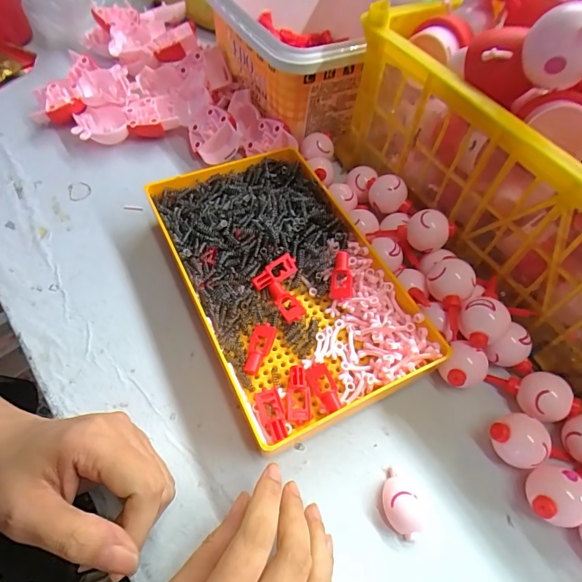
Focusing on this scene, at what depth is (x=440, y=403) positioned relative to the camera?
302mm

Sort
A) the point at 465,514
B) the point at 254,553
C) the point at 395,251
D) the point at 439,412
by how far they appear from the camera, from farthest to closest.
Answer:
1. the point at 395,251
2. the point at 439,412
3. the point at 465,514
4. the point at 254,553

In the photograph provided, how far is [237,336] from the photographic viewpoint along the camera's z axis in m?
0.303

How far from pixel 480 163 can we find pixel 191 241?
9.10 inches

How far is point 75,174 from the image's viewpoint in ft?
1.339

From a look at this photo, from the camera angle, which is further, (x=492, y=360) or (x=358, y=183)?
(x=358, y=183)

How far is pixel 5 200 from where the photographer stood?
381 mm

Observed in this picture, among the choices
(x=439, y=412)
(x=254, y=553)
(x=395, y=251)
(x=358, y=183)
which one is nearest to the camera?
(x=254, y=553)

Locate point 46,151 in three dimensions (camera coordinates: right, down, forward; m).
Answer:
(-0.256, -0.146, 0.420)

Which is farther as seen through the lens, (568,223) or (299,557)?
(568,223)

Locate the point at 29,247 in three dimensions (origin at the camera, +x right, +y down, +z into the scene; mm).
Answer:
(-230, -38, 353)

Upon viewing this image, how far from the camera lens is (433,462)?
0.278 meters

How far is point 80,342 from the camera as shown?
30.7cm

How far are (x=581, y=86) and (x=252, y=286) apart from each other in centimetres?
26.7

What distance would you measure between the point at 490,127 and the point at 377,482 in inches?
10.07

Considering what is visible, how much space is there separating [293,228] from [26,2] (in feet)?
1.568

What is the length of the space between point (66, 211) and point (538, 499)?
43.8 cm

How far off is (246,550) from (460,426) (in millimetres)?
181

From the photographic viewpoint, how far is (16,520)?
0.611 feet

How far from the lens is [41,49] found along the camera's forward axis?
53.6cm

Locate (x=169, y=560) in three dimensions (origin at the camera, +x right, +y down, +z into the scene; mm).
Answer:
(-71, 158, 236)

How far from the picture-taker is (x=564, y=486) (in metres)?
0.246

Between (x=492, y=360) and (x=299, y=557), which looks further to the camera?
(x=492, y=360)
